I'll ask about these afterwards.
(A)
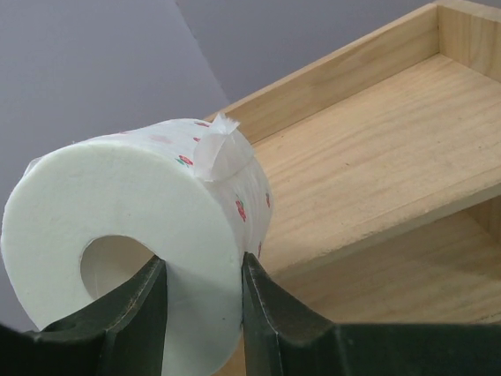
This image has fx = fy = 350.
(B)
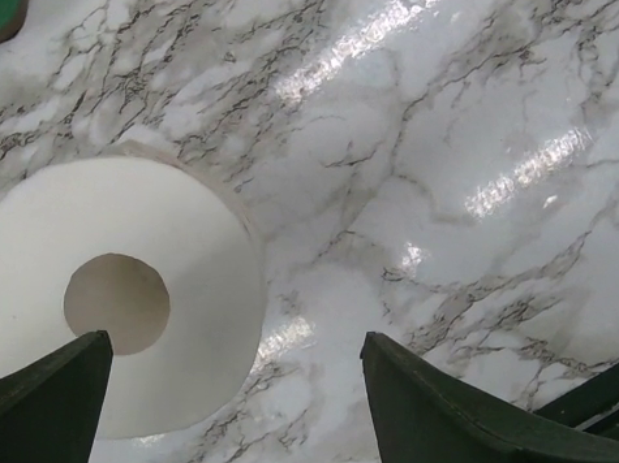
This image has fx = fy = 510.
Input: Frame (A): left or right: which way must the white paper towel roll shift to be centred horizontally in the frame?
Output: right
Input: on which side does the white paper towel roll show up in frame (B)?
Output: left
